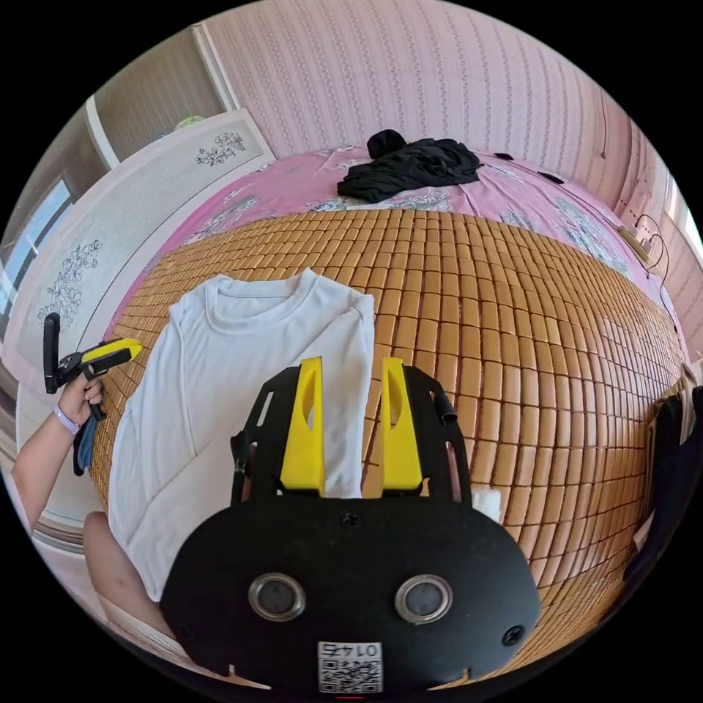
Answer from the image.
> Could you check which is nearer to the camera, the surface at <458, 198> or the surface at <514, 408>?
The surface at <514, 408>
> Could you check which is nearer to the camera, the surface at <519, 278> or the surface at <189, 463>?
The surface at <189, 463>
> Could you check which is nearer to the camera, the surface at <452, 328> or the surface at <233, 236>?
The surface at <452, 328>
